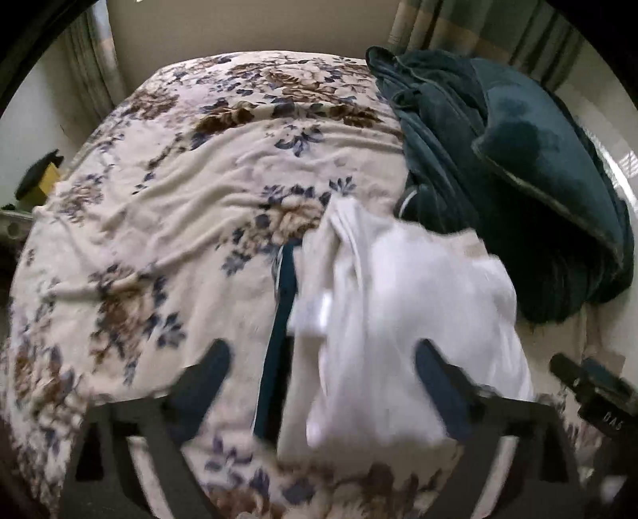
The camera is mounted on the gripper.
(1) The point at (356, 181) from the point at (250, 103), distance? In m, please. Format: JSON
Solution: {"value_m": 0.366}
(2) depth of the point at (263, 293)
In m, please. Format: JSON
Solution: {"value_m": 0.321}
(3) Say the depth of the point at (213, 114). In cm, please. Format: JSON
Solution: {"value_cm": 47.9}
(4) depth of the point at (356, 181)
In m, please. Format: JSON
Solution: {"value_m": 0.447}
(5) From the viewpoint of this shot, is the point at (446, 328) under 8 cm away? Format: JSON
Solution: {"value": false}
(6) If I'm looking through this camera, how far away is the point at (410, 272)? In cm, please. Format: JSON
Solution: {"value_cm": 17.4}
